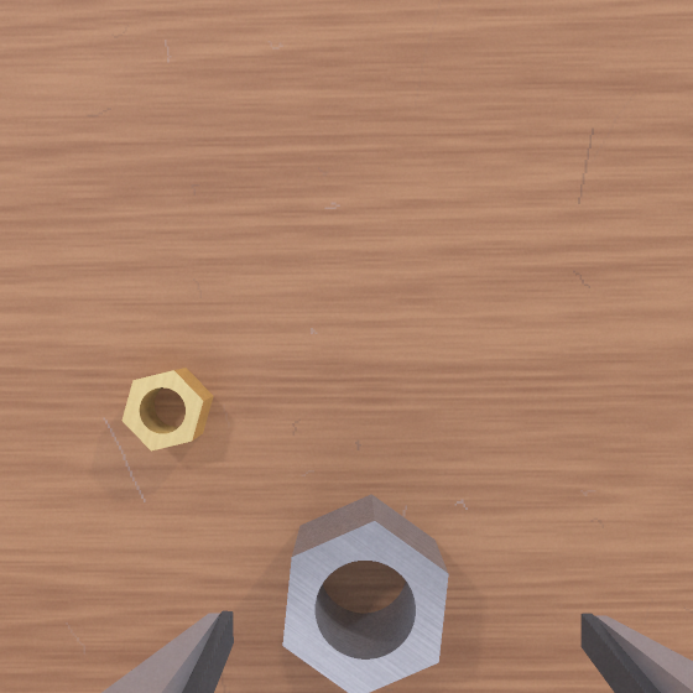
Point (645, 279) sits 117 mm from the camera.
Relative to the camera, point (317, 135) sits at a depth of 117 mm.
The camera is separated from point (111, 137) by 118 mm.
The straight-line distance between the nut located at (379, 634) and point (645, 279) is 100 mm.
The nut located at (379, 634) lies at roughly 111 mm from the camera.
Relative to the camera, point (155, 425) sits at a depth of 115 mm.
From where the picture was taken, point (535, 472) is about 119 mm away.
